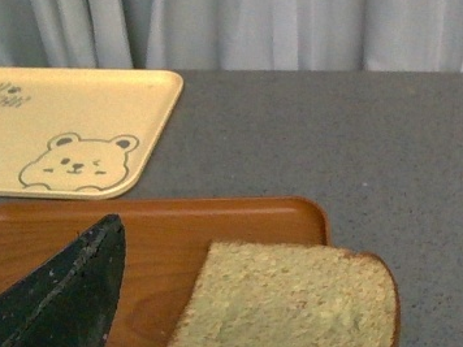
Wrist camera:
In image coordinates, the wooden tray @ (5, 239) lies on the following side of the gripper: left.
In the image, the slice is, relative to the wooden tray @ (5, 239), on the right.
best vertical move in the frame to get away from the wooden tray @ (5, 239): up
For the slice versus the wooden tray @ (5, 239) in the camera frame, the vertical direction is down.
